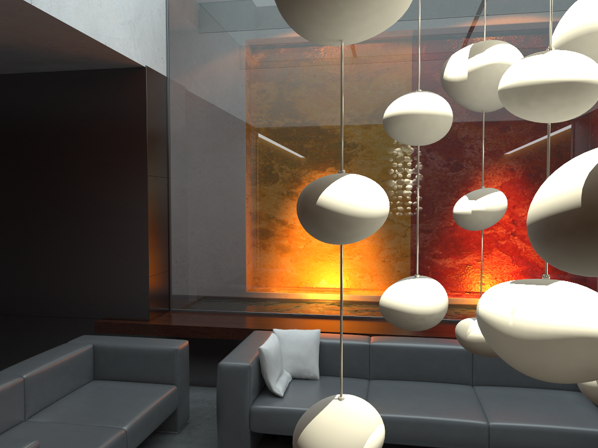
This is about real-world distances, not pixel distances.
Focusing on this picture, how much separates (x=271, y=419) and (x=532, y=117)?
329 centimetres

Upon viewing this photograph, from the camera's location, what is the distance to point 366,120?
16.3ft

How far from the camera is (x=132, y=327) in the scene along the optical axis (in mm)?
4855

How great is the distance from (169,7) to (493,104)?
5222 millimetres

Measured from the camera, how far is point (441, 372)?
12.6 ft

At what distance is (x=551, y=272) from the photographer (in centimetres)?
472

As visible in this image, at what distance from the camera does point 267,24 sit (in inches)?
201

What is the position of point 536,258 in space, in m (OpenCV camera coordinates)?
(2.18, 0.31, 4.74)

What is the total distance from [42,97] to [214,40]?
176 cm

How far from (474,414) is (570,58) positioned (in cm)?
330

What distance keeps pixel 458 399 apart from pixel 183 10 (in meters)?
4.39

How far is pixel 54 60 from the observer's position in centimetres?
463

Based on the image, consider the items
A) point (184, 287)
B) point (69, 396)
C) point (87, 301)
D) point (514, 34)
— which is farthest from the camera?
point (184, 287)

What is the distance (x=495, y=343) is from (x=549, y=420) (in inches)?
128

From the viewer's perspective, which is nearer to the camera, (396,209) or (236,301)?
(396,209)

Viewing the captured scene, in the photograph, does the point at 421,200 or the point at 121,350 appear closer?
the point at 121,350

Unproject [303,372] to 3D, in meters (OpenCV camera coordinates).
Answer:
(0.04, 1.12, 3.89)

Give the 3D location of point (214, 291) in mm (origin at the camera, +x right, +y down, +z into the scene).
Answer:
(-871, 697, 5306)

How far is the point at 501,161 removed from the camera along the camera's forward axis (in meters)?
4.76

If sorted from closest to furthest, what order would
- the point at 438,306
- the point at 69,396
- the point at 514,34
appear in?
the point at 438,306 < the point at 69,396 < the point at 514,34

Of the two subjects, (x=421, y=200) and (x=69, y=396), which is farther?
(x=421, y=200)

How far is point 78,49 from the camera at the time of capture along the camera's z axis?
14.1 ft

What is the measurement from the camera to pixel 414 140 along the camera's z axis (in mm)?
580
